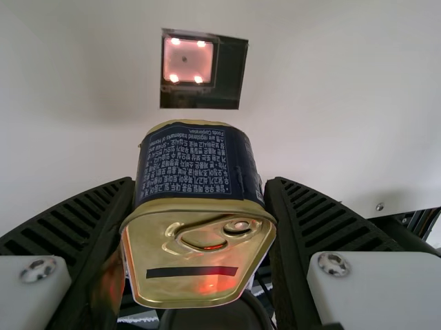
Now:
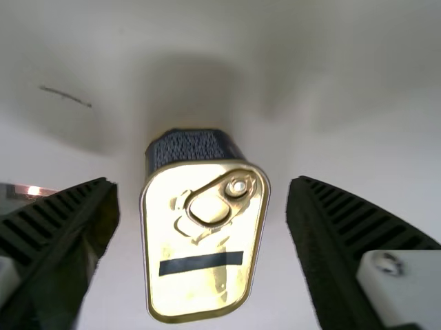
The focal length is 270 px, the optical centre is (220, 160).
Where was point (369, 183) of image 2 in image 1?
[423, 10]
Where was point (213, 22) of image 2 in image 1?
out of view
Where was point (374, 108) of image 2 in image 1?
out of view
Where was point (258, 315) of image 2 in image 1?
[349, 152]
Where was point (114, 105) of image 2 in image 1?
out of view
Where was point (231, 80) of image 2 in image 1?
out of view
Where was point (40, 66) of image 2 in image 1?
out of view
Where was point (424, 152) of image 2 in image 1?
out of view
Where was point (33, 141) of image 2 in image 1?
out of view
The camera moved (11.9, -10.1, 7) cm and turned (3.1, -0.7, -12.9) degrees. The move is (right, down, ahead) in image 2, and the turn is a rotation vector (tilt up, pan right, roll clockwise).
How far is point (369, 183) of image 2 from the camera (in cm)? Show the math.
In image 1: (423, 10)
Lens distortion: small
Without the rotation = (423, 10) rotated by (-3.1, 0.7, 12.9) degrees = (450, 75)
Disparity in y = 75 - 183 = -108 px
Pixels from centre = 75 - 160 = -85 px
Depth = (focal length · move down - pixels from centre · move ahead) / disparity = (270 · (-10.1) - (-85) · 7) / (-108) = (-2727 - (-595)) / (-108) = -2132 / (-108) = 19.7 cm
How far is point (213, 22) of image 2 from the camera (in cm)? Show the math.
In image 1: out of view, so can't triangulate
Depth by eye ≈ 12.2 cm
